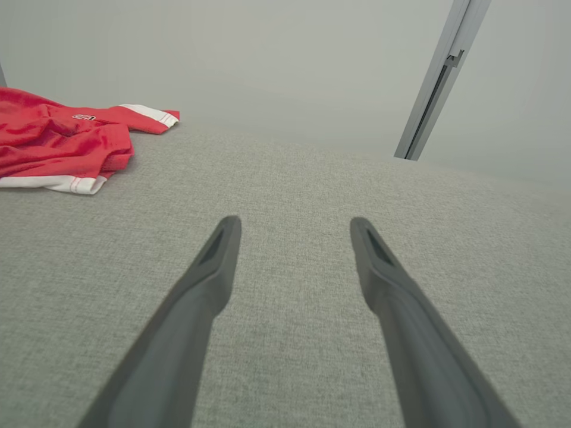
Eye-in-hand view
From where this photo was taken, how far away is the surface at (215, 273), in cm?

Roughly 7.9 cm.

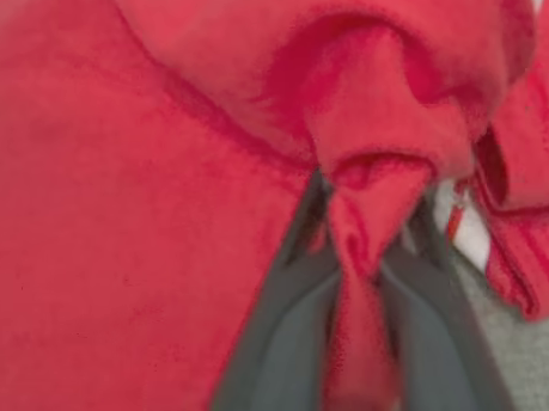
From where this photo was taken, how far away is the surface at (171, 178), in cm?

Roughly 11.8 cm.

